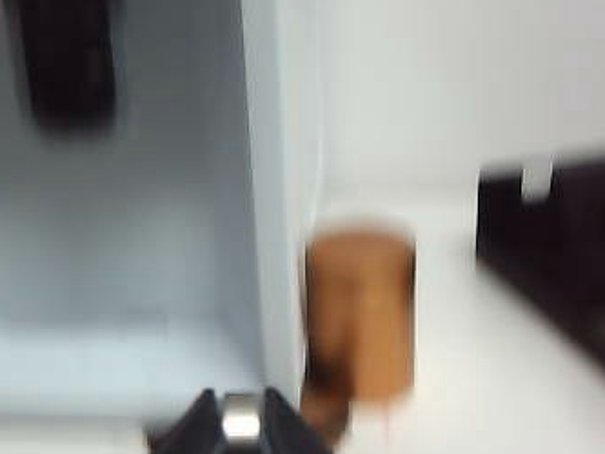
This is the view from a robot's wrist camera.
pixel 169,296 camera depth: 14.0 inches
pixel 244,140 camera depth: 10.7 inches
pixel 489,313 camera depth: 16.1 inches
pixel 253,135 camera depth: 10.4 inches
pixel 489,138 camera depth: 20.7 inches
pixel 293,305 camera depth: 11.8 inches
